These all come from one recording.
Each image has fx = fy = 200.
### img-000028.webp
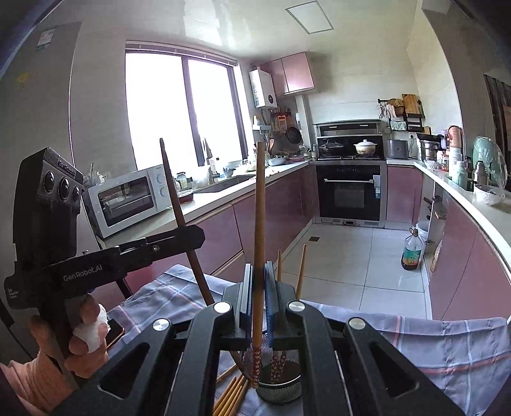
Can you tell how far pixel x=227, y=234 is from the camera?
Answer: 111.3 centimeters.
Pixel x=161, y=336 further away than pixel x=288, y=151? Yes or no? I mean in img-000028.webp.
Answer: No.
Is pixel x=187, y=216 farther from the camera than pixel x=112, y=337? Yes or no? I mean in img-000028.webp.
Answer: Yes.
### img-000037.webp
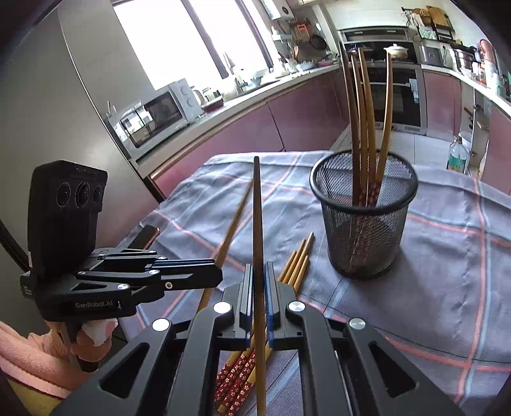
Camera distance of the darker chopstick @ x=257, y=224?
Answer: 14.3 centimeters.
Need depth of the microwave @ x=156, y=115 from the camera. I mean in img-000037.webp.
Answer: 72.8 centimeters.
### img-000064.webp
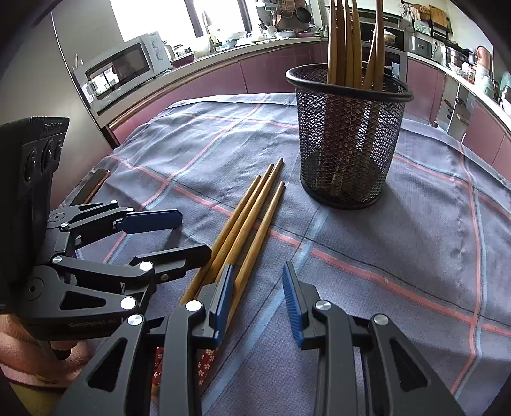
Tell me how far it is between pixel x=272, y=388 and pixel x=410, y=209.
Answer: 17.1 centimeters.
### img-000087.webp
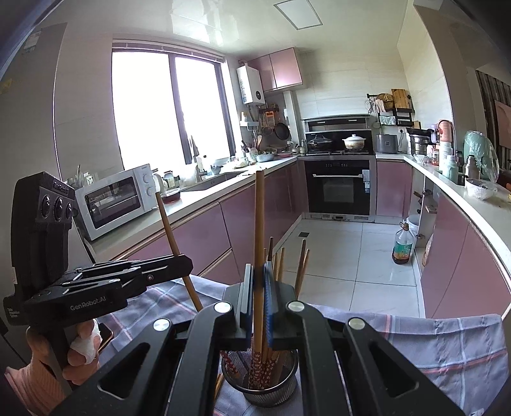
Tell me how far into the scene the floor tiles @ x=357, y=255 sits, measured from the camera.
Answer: 155.5 centimeters.
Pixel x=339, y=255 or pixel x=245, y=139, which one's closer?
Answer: Pixel x=339, y=255.
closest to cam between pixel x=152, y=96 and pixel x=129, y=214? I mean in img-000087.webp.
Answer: Pixel x=129, y=214.
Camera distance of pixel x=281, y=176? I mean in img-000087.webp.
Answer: 181.3 centimeters.
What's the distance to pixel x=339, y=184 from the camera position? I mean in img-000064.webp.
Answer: 13.3 centimeters.
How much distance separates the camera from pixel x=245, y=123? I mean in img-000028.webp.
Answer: 214.1 centimeters.
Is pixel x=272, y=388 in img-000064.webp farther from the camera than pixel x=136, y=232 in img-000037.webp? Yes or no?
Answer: No.
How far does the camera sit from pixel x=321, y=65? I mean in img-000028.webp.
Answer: 190.7 centimeters.
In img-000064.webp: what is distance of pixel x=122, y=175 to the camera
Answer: 24.8 centimeters.
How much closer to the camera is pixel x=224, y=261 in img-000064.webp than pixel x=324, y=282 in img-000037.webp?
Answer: 4.8 centimeters.
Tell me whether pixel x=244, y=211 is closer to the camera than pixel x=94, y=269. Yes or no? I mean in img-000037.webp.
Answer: No.
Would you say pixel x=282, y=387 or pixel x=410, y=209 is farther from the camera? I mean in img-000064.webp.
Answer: Pixel x=410, y=209.
